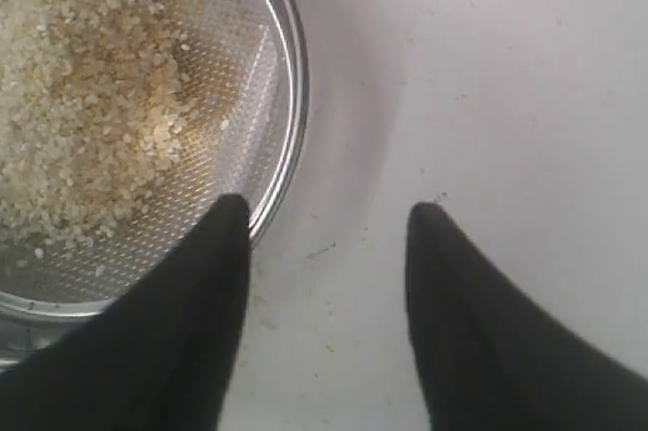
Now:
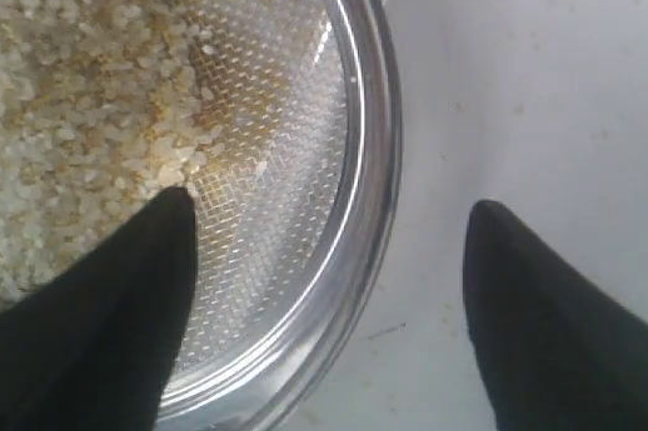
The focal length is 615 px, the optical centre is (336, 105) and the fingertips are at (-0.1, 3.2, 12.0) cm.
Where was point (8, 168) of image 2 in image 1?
[52, 124]
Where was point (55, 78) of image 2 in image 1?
[84, 61]
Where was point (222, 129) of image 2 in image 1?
[196, 101]
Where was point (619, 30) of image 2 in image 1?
[465, 25]
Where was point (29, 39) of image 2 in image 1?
[68, 36]
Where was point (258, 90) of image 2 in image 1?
[220, 76]
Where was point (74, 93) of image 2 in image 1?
[97, 72]
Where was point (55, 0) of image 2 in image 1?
[84, 13]
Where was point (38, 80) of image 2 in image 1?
[73, 62]
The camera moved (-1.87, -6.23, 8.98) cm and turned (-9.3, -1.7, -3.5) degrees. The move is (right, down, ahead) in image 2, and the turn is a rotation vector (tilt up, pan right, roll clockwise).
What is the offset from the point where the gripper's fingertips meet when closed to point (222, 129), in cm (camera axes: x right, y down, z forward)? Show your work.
In image 1: (196, 101)
Lens distortion: small
Corrected for the turn = (196, 101) rotated by (9.3, 1.7, 3.5) degrees = (217, -8)
Disparity in y = -8 − 129 = -137 px
Pixels from centre = -8 − 105 = -113 px
Depth = (focal length × move down − pixels from centre × move ahead) ÷ disparity = (615 × (-6.23) − (-113) × 8.98) ÷ (-137) = (-3831.45 − (-1014.74)) ÷ (-137) = -2816.71 ÷ (-137) = 20.6 cm
Right of the camera = (x − centre x) × depth ÷ focal length = (222 − 336) × 20.6 ÷ 615 = -3.8 cm
Down from the camera = (y − centre y) × depth ÷ focal length = (129 − 105) × 20.6 ÷ 615 = 0.8 cm
Offset = (right, down, depth) − fingertips = (-3.8, 0.8, 20.6) − (-0.1, 3.2, 12.0) = (-3.7, -2.4, 8.6) cm
Between the fingers? no
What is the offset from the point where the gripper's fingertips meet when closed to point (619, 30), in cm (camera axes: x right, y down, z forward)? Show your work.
In image 1: (465, 25)
Lens distortion: small
Corrected for the turn = (465, 25) rotated by (9.3, 1.7, 3.5) degrees = (497, -71)
Disparity in x = 497 − 619 = -122 px
Pixels from centre = 497 − 336 = 161 px
Depth = (focal length × move right − pixels from centre × move ahead) ÷ disparity = (615 × (-1.87) − 161 × 8.98) ÷ (-122) = (-1150.05 − 1445.78) ÷ (-122) = -2595.83 ÷ (-122) = 21.3 cm
Right of the camera = (x − centre x) × depth ÷ focal length = (619 − 336) × 21.3 ÷ 615 = 9.8 cm
Down from the camera = (y − centre y) × depth ÷ focal length = (30 − 105) × 21.3 ÷ 615 = -2.6 cm
Offset = (right, down, depth) − fingertips = (9.8, -2.6, 21.3) − (-0.1, 3.2, 12.0) = (9.9, -5.8, 9.3) cm
Between the fingers? no
